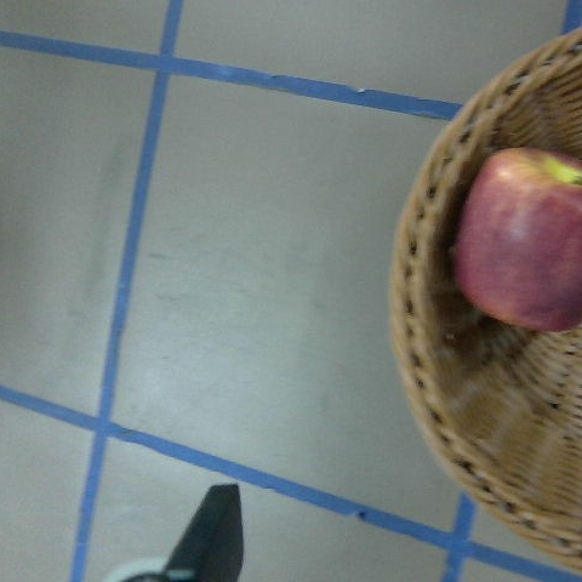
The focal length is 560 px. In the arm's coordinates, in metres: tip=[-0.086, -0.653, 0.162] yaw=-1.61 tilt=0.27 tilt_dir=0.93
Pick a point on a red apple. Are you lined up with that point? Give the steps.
Red apple: pixel (552, 229)
Where the gripper would land: (440, 430)
Offset right in the image ≈ 0.048 m
Offset up in the image ≈ 0.082 m
Image right, in the arm's axes = (cos(yaw), sin(yaw)) = (cos(-1.61), sin(-1.61)) = (-0.039, -0.999)
Image up, in the arm's axes = (-sin(yaw), cos(yaw)) = (0.999, -0.039)
Move = offset right × image right + offset up × image up = 0.048 × (-0.039, -0.999) + 0.082 × (0.999, -0.039) = (0.080, -0.051) m
New position = tip + move = (-0.086, -0.653) + (0.080, -0.051) = (-0.006, -0.704) m
Distance to move = √(0.080² + (-0.051)²) = 0.095 m
Lined up (within 0.02 m)? 0.095 ≥ 0.02, so no
